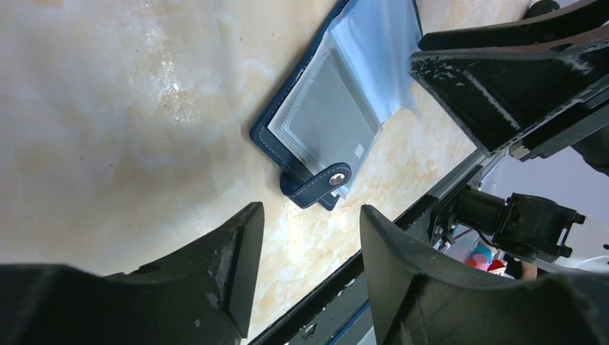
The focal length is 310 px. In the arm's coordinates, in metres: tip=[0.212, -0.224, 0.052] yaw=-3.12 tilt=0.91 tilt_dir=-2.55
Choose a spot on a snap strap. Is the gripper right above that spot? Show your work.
Snap strap: pixel (319, 185)
Where the gripper would land: (255, 186)
Gap right in the image ≈ 0.029 m
Gap up in the image ≈ -0.003 m
Image right, in the arm's axes = (cos(yaw), sin(yaw)) = (cos(-3.12), sin(-3.12)) = (-1.000, -0.022)
Image up, in the arm's axes = (-sin(yaw), cos(yaw)) = (0.022, -1.000)
Move = gap right * image right + gap up * image up = 0.029 * (-1.000, -0.022) + (-0.003) * (0.022, -1.000) = (-0.029, 0.002) m
Target = tip + move = (0.212, -0.224) + (-0.029, 0.002) = (0.183, -0.222) m
Distance to move = sqrt((-0.029)^2 + 0.002^2) = 0.029 m
Lined up (within 0.02 m)? 0.029 >= 0.02, so no
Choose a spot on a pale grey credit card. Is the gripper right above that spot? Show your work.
Pale grey credit card: pixel (327, 118)
Where the gripper would land: (255, 186)
Gap right in the image ≈ 0.049 m
Gap up in the image ≈ 0.031 m
Image right, in the arm's axes = (cos(yaw), sin(yaw)) = (cos(-3.12), sin(-3.12)) = (-1.000, -0.022)
Image up, in the arm's axes = (-sin(yaw), cos(yaw)) = (0.022, -1.000)
Move = gap right * image right + gap up * image up = 0.049 * (-1.000, -0.022) + 0.031 * (0.022, -1.000) = (-0.048, -0.032) m
Target = tip + move = (0.212, -0.224) + (-0.048, -0.032) = (0.164, -0.256) m
Distance to move = sqrt((-0.048)^2 + (-0.032)^2) = 0.058 m
Lined up (within 0.02 m)? 0.058 >= 0.02, so no
